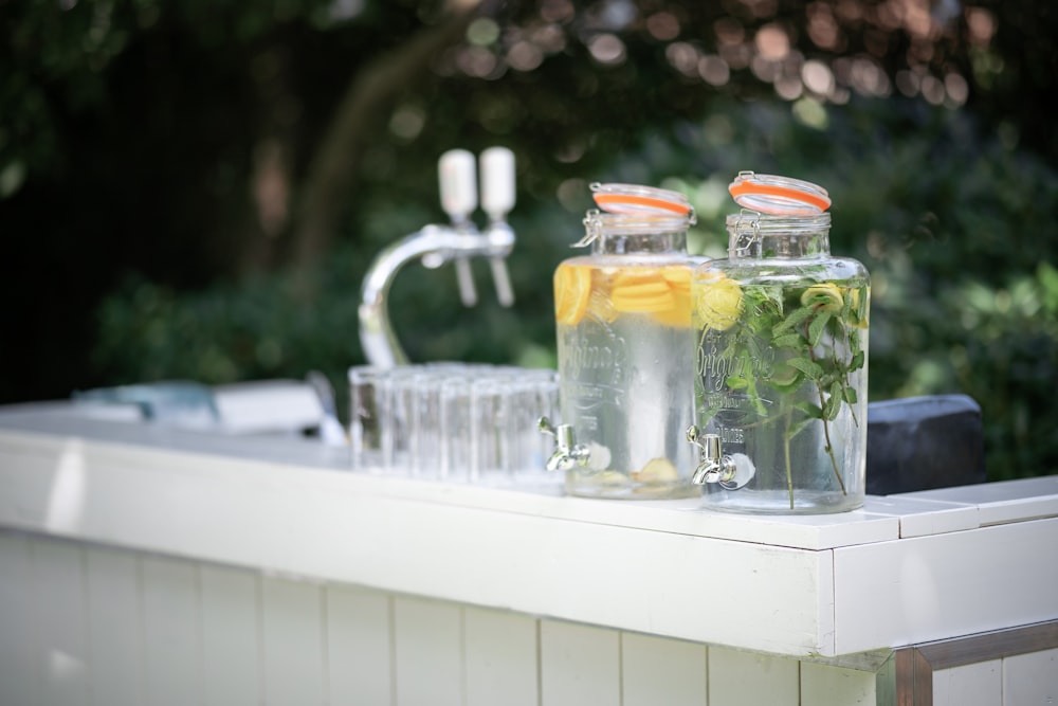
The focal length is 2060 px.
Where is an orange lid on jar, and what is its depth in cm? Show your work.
Pixel: (778, 195)
Opposite edges: (728, 186), (830, 202)
Size in pixels = √((830 - 728)² + (202 - 186)²) = 103 px
Actual size ≈ 11.1 cm
Distance from the camera = focal length · actual size / size in pixels = 2060 · 11.1 / 103 = 222.0 cm
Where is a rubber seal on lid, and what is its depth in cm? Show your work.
Pixel: (639, 200)
Opposite edges: (591, 195), (690, 205)
Size in pixels = √((690 - 591)² + (205 - 195)²) = 100 px
Actual size ≈ 11.5 cm
Distance from the camera = focal length · actual size / size in pixels = 2060 · 11.5 / 100 = 236.9 cm
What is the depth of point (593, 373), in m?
2.364
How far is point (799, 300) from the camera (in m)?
2.182
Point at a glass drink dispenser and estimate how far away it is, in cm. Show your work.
Pixel: (780, 360)
Opposite edges: (780, 179), (783, 512)
Size in pixels = √((783 - 780)² + (512 - 179)²) = 333 px
Actual size ≈ 35.8 cm
Distance from the camera = focal length · actual size / size in pixels = 2060 · 35.8 / 333 = 221.5 cm
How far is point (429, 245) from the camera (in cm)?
291.9
